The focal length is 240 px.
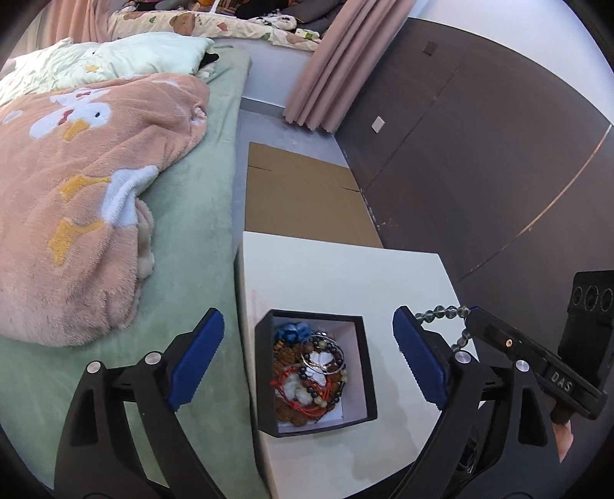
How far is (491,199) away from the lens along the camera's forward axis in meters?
0.660

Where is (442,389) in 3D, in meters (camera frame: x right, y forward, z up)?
(0.047, 0.060, -0.049)

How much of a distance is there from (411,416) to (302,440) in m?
0.169

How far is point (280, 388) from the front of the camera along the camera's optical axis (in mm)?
195

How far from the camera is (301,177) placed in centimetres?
124.9

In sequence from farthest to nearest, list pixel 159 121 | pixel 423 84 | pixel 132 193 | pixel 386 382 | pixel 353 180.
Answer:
pixel 353 180 > pixel 423 84 > pixel 159 121 > pixel 386 382 > pixel 132 193

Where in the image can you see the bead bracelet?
[441,312]

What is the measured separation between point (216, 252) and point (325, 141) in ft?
5.246

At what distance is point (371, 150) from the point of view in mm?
1340

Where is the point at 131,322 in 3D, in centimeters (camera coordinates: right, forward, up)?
(-18.5, 18.9, -8.0)

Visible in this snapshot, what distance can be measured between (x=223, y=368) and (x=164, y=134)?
0.375m

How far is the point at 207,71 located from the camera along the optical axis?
0.581m

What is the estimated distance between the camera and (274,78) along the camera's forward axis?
1325 millimetres

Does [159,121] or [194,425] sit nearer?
[194,425]

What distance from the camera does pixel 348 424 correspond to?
0.560 ft

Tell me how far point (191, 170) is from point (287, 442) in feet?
1.346

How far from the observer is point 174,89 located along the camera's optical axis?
0.337 m

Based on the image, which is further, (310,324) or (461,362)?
(310,324)

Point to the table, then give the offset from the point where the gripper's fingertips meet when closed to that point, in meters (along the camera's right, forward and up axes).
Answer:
(345, 276), offset (0.059, 0.221, -0.012)
